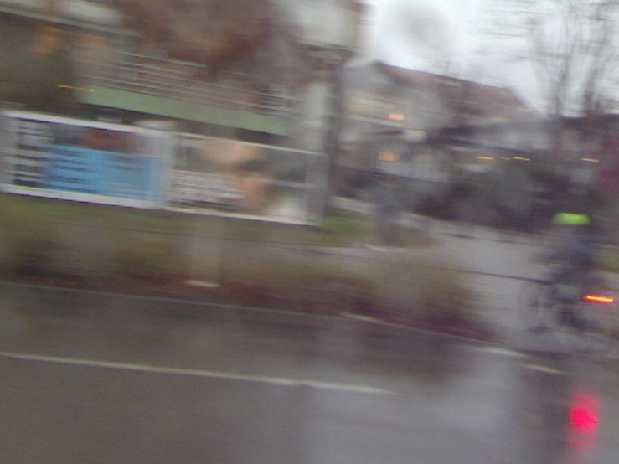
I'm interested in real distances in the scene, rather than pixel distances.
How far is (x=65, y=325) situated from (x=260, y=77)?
3.89 meters

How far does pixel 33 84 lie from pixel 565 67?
86.3ft

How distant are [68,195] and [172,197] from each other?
2.17 meters

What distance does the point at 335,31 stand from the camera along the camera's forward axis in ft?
89.6

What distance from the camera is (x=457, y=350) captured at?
34.2ft

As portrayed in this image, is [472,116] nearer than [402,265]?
No

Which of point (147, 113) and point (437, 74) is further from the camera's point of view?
point (437, 74)

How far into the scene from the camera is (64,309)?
10256 millimetres

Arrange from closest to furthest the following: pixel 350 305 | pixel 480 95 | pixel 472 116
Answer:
pixel 350 305
pixel 472 116
pixel 480 95

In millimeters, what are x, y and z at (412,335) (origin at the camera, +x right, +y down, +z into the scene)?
(1258, 1219, 10090)

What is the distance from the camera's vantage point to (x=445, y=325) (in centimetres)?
1055

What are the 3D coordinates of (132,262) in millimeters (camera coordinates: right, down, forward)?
(-2029, 353, 10665)

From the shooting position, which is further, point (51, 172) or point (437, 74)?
point (437, 74)

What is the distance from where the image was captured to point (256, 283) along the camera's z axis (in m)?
10.5

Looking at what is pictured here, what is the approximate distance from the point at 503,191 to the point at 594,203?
4971 mm

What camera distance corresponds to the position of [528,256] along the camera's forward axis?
22947 mm

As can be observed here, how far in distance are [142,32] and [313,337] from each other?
4.12 m

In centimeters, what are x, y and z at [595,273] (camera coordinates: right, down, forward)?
(360, 52, 1004)

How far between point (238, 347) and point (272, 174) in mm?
10229

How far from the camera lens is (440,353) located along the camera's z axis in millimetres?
9341

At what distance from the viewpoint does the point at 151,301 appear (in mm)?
10217

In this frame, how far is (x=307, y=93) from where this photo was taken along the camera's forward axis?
10.9 metres

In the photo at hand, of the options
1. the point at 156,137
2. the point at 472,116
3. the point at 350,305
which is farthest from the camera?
the point at 472,116
